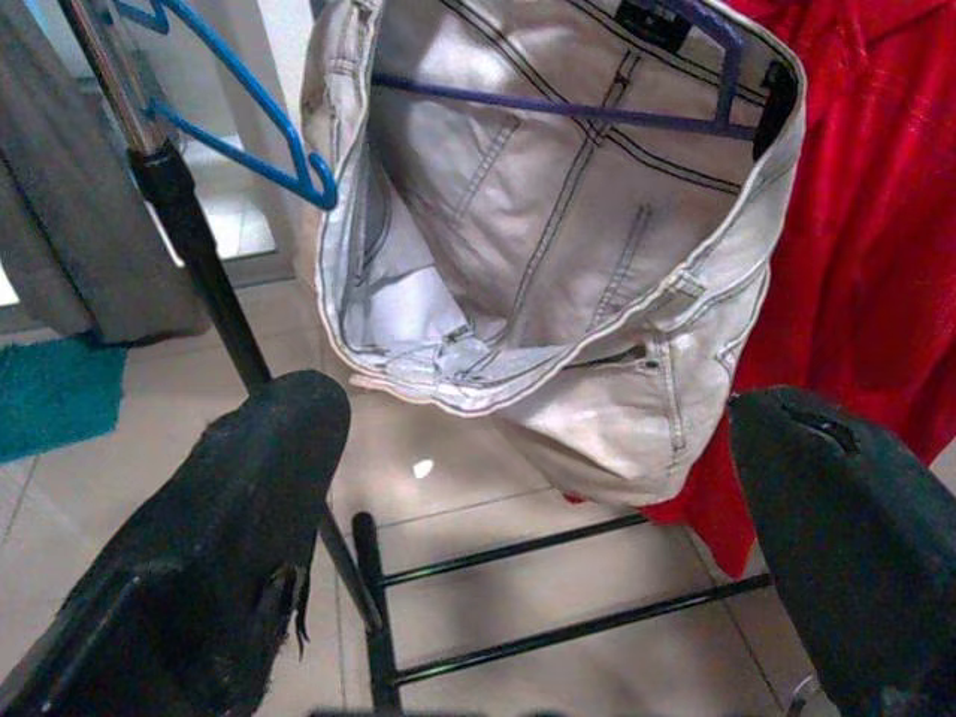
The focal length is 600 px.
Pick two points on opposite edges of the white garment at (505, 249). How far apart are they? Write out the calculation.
True size ≈ 25.9 cm
Edges: (319, 247), (770, 254)
Size in the image = √((770 − 319)² + (254 − 247)²) = 451 px
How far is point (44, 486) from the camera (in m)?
1.022
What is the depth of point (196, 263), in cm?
39.9
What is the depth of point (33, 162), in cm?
93.2
